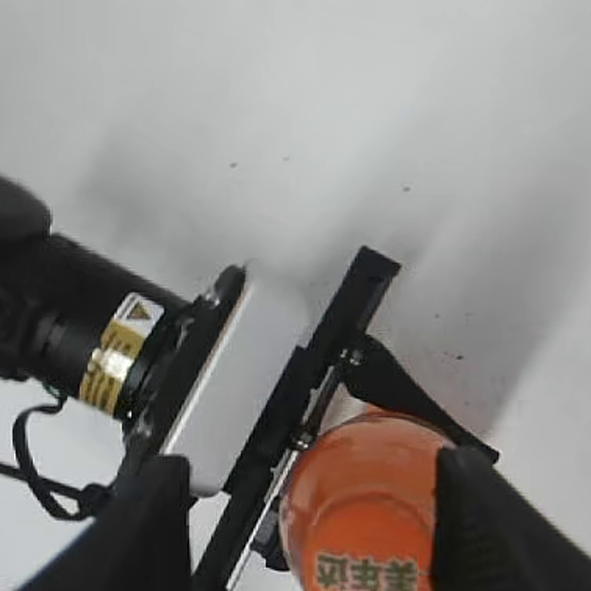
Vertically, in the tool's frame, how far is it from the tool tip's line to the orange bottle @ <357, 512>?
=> down: 2 centimetres
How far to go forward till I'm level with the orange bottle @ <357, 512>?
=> 3 centimetres
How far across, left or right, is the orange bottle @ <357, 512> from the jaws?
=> right: 1 centimetre
